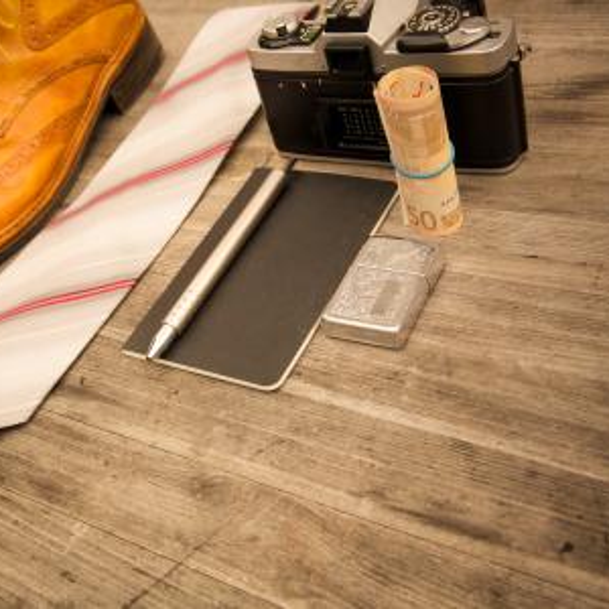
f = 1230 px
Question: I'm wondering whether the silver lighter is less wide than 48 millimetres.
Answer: yes

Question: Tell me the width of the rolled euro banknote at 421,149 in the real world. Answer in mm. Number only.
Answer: 24

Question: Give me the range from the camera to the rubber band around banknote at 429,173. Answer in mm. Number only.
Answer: 494

